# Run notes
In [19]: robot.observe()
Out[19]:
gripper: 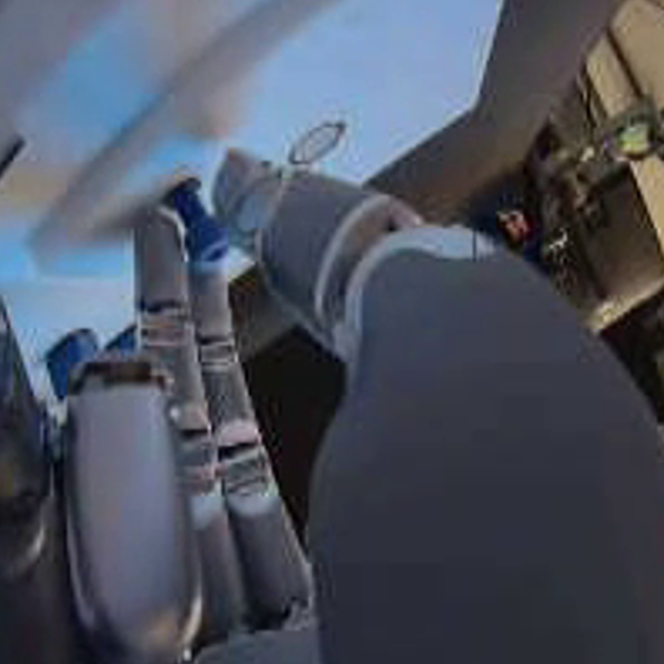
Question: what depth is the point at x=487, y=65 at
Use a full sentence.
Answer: The estimated depth of the point at x=487, y=65 from the camera is 7.8 inches.

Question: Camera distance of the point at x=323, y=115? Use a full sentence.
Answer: The estimated depth of the point at x=323, y=115 from the camera is 5.7 inches.

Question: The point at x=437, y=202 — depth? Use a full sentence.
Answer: From where the picture was taken, the point at x=437, y=202 is about 17.2 inches away.

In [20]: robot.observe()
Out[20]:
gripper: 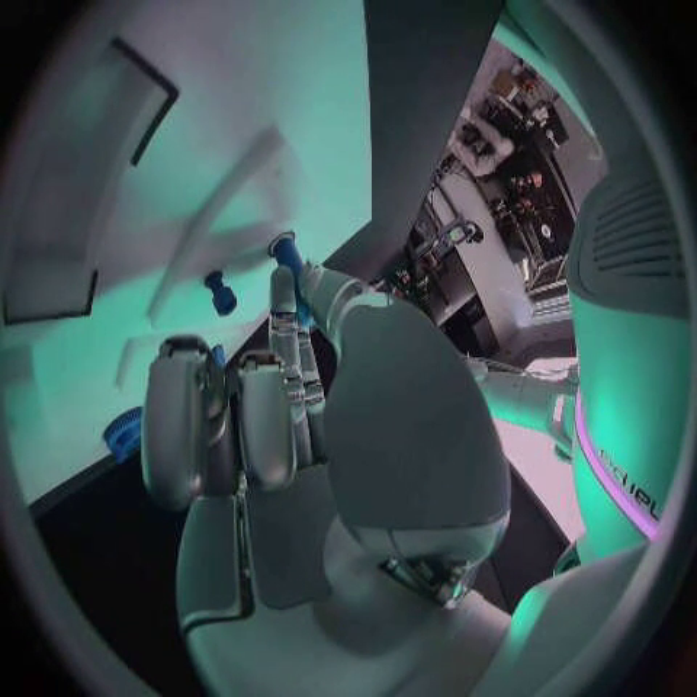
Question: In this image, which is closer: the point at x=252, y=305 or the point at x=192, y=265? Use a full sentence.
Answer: Of the point at x=192, y=265 and the point at x=252, y=305, the one nearer the lens is the point at x=192, y=265.

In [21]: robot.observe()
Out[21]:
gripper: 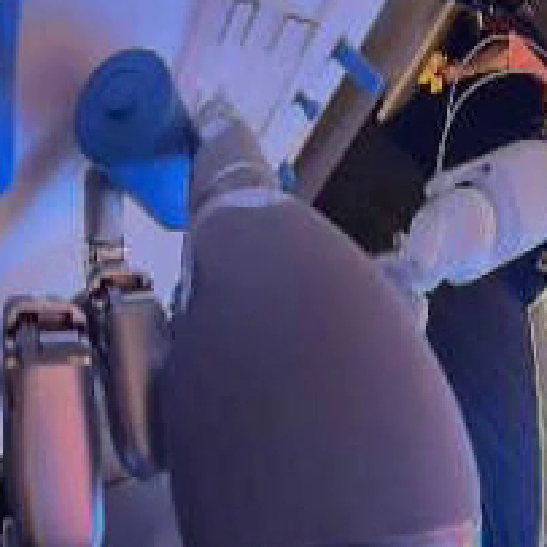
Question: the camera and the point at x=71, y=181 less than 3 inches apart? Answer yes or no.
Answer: no

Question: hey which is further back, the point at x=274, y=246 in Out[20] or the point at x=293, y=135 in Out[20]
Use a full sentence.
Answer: Of the point at x=274, y=246 in Out[20] and the point at x=293, y=135 in Out[20], the camera is farther from the point at x=274, y=246 in Out[20].

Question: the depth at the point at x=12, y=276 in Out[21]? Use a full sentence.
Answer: Relative to the camera, the point at x=12, y=276 in Out[21] sits at a depth of 5.0 inches.

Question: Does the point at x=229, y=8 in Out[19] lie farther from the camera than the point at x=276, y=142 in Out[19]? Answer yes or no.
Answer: no

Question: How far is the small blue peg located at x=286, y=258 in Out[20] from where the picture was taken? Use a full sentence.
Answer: Seen from the camera, the small blue peg located at x=286, y=258 in Out[20] lies at a depth of 4.7 inches.

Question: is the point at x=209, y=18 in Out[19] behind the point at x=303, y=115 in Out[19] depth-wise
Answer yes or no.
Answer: no

